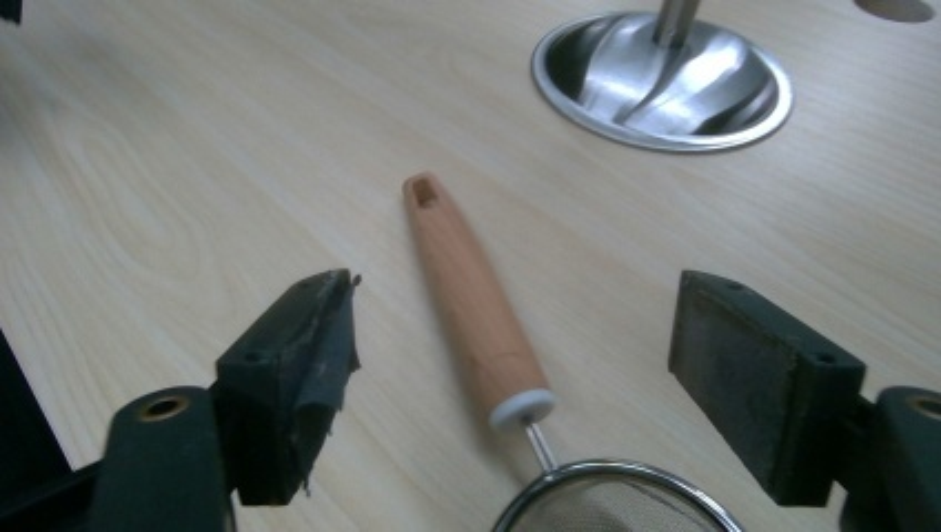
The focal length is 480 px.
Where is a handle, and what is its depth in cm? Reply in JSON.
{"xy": [507, 382], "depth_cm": 14.3}
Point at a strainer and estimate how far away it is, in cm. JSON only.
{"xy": [593, 495], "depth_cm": 14.0}
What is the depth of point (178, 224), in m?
0.21
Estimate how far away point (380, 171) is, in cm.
23.4
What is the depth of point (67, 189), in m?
0.23
